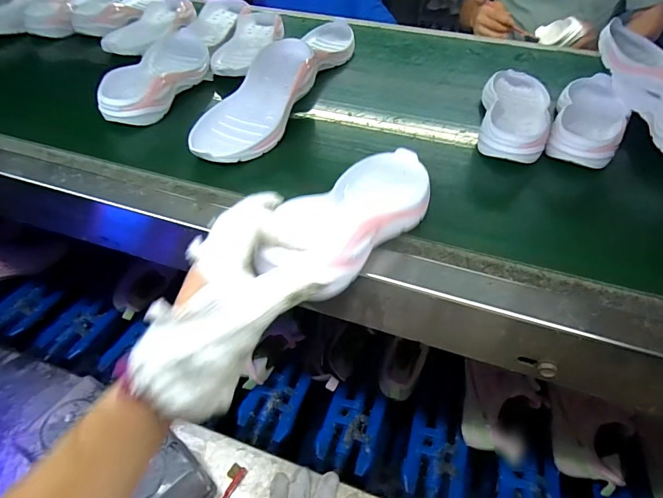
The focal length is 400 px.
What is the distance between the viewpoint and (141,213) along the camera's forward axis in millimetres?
398

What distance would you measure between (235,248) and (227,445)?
0.465 meters

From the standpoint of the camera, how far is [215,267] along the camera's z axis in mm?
247

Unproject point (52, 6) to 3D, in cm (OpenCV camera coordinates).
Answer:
(-52.4, -45.5, 75.3)

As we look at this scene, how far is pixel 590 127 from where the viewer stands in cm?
51.6

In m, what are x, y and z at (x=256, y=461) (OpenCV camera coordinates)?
(-0.110, 0.314, 0.594)

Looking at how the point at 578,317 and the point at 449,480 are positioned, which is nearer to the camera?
the point at 578,317

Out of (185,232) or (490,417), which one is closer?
(185,232)

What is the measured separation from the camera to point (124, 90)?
0.538 meters

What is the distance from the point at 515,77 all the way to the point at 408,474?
64.1 cm

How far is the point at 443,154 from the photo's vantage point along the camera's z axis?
0.498 m

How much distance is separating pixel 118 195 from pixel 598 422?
0.748 meters

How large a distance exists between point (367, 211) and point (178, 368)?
218 millimetres

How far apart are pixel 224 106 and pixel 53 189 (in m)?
0.218

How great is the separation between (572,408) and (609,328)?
41.9 centimetres

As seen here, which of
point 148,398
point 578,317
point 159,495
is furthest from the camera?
point 159,495

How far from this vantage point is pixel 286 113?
0.507 metres

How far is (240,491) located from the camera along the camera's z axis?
56.4 centimetres

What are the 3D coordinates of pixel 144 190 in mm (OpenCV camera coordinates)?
(-198, -62, 424)

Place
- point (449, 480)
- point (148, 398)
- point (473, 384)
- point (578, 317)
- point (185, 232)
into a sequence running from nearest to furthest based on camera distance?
point (148, 398), point (578, 317), point (185, 232), point (449, 480), point (473, 384)

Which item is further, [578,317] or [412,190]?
[412,190]

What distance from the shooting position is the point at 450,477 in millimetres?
619

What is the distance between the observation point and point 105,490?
0.233 m
